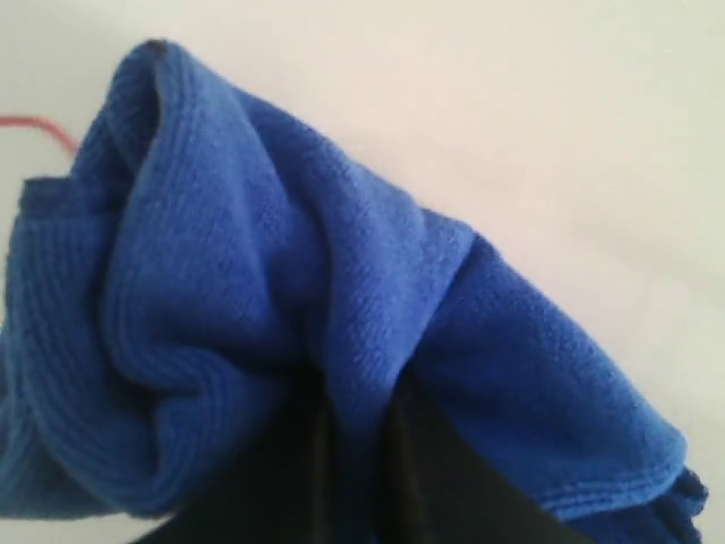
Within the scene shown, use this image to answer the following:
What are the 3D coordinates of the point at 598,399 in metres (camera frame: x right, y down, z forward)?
(0.047, 0.029, 0.111)

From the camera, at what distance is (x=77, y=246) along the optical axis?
0.10 metres

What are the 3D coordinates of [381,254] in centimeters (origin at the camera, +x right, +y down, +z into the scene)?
(0.4, 0.1, 10.3)

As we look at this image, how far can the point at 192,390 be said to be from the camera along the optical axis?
0.324 ft

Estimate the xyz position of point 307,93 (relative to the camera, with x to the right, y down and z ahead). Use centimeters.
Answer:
(-1.2, -3.6, 12.8)

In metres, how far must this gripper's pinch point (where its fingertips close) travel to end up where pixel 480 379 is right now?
0.03

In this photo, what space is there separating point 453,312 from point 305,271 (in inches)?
1.28

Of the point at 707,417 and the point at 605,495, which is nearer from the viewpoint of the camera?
the point at 605,495

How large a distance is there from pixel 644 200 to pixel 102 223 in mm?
119

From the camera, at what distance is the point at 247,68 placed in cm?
12.7

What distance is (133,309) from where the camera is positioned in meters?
0.10

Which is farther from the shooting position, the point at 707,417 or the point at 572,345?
the point at 707,417

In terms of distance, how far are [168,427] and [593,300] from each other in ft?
0.33

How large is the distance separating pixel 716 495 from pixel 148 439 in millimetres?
142

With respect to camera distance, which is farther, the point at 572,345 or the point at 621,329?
the point at 621,329

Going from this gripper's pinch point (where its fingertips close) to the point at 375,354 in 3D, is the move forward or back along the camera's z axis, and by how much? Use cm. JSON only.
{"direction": "back", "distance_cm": 2.4}

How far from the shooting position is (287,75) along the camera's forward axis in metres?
0.13

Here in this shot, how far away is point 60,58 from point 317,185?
6.8cm

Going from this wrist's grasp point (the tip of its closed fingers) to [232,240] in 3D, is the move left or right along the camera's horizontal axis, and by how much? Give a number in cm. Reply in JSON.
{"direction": "left", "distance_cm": 2.3}

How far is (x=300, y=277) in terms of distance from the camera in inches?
4.18

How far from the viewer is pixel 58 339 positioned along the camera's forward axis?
0.10 meters

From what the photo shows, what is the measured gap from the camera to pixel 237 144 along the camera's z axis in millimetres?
102

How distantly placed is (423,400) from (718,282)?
9.0 cm

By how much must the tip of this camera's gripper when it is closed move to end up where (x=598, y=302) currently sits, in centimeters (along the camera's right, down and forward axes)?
(5.9, -1.9, 1.8)

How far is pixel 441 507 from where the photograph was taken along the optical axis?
67 millimetres
